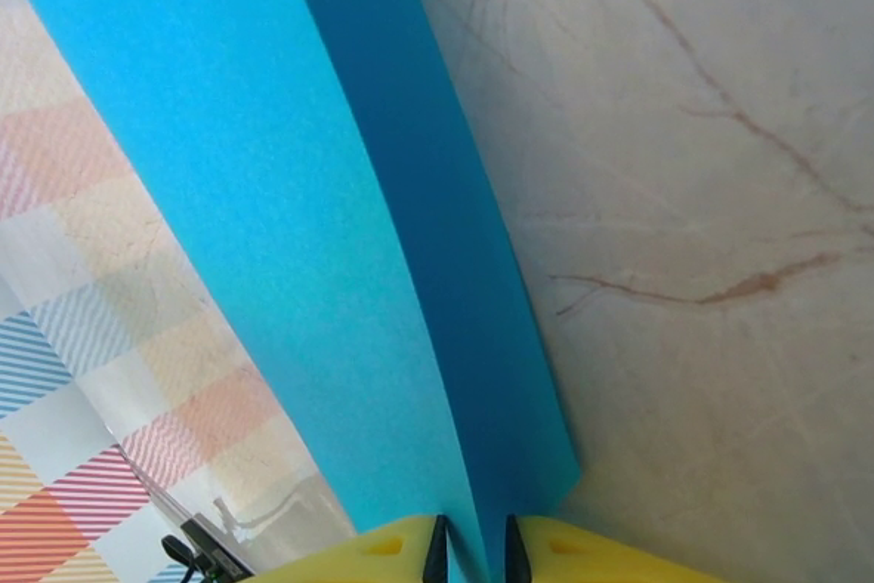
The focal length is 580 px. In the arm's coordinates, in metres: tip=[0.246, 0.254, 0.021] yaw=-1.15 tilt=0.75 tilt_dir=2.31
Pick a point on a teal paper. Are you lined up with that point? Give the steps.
Teal paper: at (306, 160)
Spot straight below the gripper: (475, 544)
Gap right in the image: about -0.029 m
Gap up in the image: about 0.056 m
Image right, in the arm's axes = (cos(yaw), sin(yaw)) = (cos(-1.15), sin(-1.15)) = (0.408, -0.913)
Image up, in the arm's axes = (-sin(yaw), cos(yaw)) = (0.913, 0.408)
Move = gap right * image right + gap up * image up = -0.029 * (0.408, -0.913) + 0.056 * (0.913, 0.408) = (0.039, 0.049) m
Goal = tip + move = (0.246, 0.254) + (0.039, 0.049) = (0.285, 0.303) m
Length of the move = sqrt(0.039^2 + 0.049^2) = 0.063 m
Lined up (within 0.02 m)? 0.063 >= 0.02, so no
